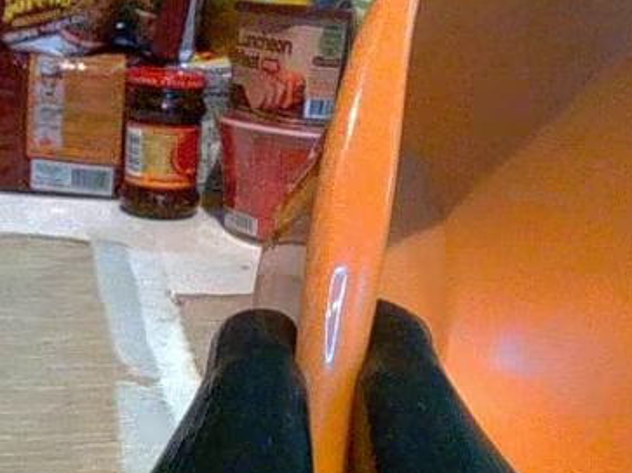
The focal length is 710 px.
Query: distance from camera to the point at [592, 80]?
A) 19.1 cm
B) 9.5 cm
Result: A
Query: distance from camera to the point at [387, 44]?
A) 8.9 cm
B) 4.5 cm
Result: A
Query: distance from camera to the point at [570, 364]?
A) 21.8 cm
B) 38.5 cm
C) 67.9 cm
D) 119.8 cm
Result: A
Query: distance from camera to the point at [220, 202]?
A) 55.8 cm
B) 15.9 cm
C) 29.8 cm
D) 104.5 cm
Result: A
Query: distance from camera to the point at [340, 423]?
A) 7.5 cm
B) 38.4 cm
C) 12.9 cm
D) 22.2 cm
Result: A
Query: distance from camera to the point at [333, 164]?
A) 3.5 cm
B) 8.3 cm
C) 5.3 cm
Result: B
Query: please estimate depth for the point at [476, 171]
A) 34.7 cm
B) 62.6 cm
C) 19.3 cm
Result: C
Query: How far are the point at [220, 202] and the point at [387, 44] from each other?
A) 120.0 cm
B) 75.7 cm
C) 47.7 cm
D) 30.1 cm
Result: C
